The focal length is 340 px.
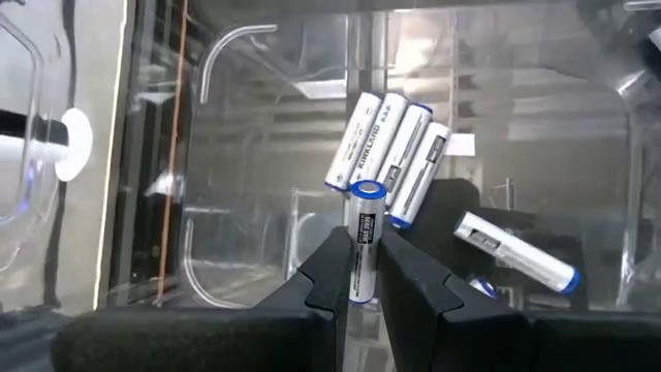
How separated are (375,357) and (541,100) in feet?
0.394

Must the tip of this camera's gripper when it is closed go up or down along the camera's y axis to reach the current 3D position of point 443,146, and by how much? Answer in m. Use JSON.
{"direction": "up", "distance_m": 0.036}

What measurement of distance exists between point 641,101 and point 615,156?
0.069 feet

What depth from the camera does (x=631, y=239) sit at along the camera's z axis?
0.376ft

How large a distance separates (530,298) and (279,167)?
11.4 centimetres

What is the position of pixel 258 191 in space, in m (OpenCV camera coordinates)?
(-0.035, 0.001, 0.156)

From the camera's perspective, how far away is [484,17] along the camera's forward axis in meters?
0.133

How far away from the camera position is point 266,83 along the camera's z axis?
0.519 feet

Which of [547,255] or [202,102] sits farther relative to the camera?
[202,102]

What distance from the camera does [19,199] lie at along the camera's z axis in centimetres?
19.2

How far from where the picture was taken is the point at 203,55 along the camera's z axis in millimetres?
169

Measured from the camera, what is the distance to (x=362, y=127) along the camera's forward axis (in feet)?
0.456

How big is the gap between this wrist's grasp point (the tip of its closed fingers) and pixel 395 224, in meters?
0.030

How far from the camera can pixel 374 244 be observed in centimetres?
10.5

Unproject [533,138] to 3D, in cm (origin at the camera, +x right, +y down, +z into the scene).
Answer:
(7.6, -1.9, 12.5)

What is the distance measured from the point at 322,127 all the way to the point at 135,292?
0.416 ft

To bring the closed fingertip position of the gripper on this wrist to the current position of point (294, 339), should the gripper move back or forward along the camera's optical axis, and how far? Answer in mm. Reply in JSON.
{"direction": "back", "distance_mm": 75}

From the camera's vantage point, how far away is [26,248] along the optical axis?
0.187 metres

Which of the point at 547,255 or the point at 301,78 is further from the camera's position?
the point at 301,78

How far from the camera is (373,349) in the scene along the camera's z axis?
0.138m

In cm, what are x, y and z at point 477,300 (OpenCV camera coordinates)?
(2.7, 2.1, 6.3)

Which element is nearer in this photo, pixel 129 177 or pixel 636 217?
pixel 636 217

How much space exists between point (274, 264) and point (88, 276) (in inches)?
4.09

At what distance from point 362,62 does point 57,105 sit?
0.177 metres

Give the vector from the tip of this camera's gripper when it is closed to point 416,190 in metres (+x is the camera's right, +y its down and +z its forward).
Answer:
(0.023, -0.019, 0.022)
